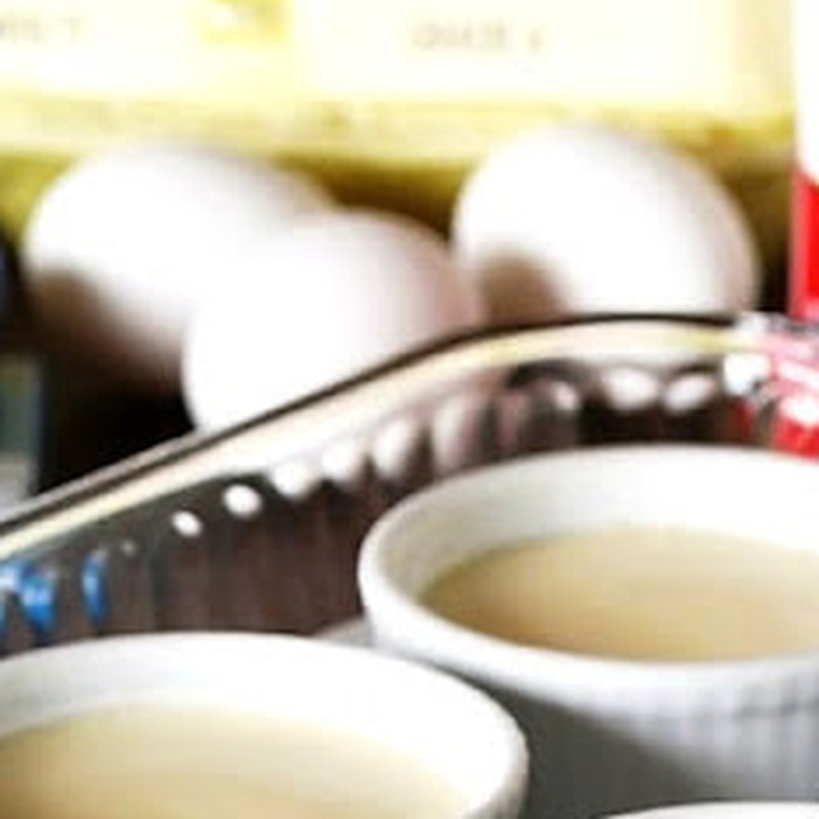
The point at (225, 477) is at a depth of one hundred five centimetres.
Looking through the camera, the white egg at (600, 229) is about one hundred fifteen centimetres away.
The point at (236, 267) has a depth from the camera of one hundred sixteen centimetres.
The z-distance from the camera to the point at (96, 141) is one hundred twenty-one centimetres.
The point at (278, 344) appears at a camera distance of one hundred twelve centimetres.
